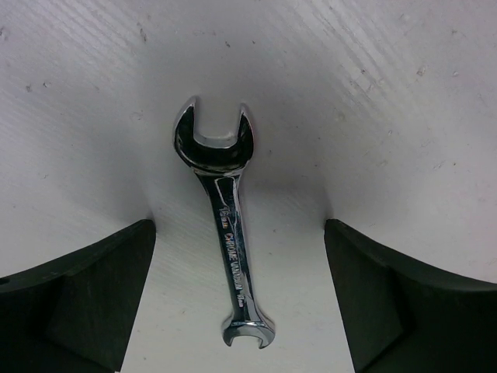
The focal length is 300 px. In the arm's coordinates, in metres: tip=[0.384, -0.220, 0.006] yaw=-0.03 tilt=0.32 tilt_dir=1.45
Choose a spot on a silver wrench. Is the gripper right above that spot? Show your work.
Silver wrench: pixel (229, 233)
Going straight down, the gripper lands at: (238, 224)
Gap right in the picture ≈ -0.005 m
Gap up in the picture ≈ -0.003 m
Picture right, in the arm's axes = (cos(yaw), sin(yaw)) = (cos(-0.03), sin(-0.03)) = (1.000, -0.030)
Picture up, in the arm's axes = (-sin(yaw), cos(yaw)) = (0.030, 1.000)
Move = gap right × picture right + gap up × picture up = -0.005 × (1.000, -0.030) + (-0.003) × (0.030, 1.000) = (-0.005, -0.003) m
Target = tip + move = (0.384, -0.220) + (-0.005, -0.003) = (0.379, -0.223) m
Distance to move = √((-0.005)² + (-0.003)²) = 0.006 m
Lined up (within 0.02 m)? 0.006 < 0.02, so yes
